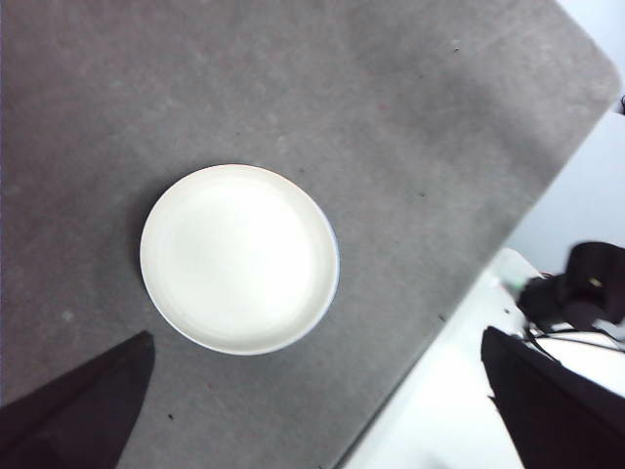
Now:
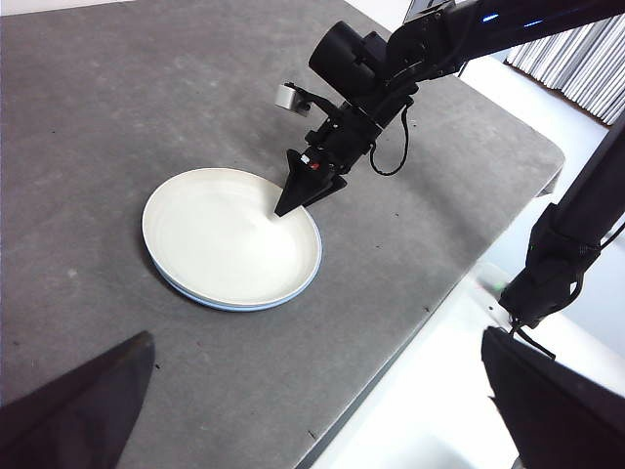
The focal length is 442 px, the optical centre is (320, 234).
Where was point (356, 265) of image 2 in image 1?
[373, 269]
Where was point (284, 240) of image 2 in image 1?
[297, 250]
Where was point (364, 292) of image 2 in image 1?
[379, 304]
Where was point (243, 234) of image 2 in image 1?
[251, 246]
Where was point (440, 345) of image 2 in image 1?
[451, 360]
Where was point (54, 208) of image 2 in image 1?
[32, 228]
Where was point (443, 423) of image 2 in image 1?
[444, 445]
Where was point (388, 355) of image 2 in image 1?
[398, 377]
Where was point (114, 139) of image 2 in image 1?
[88, 110]
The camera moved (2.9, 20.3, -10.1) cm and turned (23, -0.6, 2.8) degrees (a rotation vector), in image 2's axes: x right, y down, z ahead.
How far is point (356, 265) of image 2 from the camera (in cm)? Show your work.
Match in image 1: (373, 269)
Lens distortion: small
With the camera's turn undone = (373, 269) rotated by (-23, 0.6, -2.8) degrees = (391, 461)
Shift in y = 461 - 265 = 196 px
Pixels from centre = 461 - 234 = 227 px
Depth = (focal length * move down - pixels from centre * move ahead) / shift = (442 * 20.3 - 227 * (-10.1)) / 196 = (8972.6 - (-2292.7)) / 196 = 11265.3 / 196 = 57.5 cm
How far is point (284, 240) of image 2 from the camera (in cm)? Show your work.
Match in image 1: (297, 250)
Lens distortion: small
With the camera's turn undone = (297, 250) rotated by (-23, 0.6, -2.8) degrees = (305, 442)
Shift in y = 442 - 240 = 202 px
Pixels from centre = 442 - 234 = 208 px
Depth = (focal length * move down - pixels from centre * move ahead) / shift = (442 * 20.3 - 208 * (-10.1)) / 202 = (8972.6 - (-2100.8)) / 202 = 11073.4 / 202 = 54.8 cm
